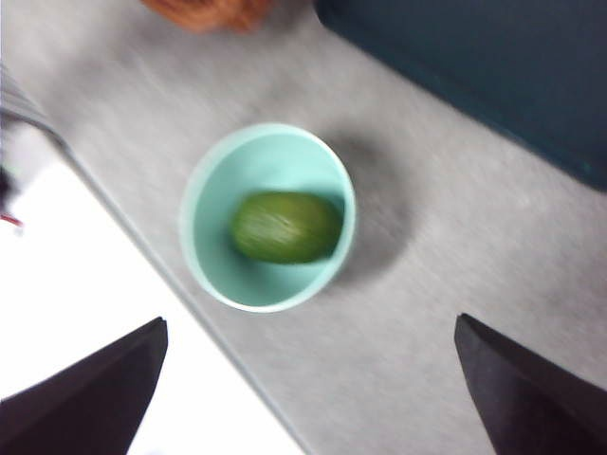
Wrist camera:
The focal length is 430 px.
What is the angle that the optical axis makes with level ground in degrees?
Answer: 64 deg.
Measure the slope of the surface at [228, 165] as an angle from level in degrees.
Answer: 77 deg.
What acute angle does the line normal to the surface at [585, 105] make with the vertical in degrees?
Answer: 1 deg.
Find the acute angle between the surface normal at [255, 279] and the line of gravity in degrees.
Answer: 64 deg.
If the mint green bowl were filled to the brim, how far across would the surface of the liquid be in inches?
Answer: 4in.
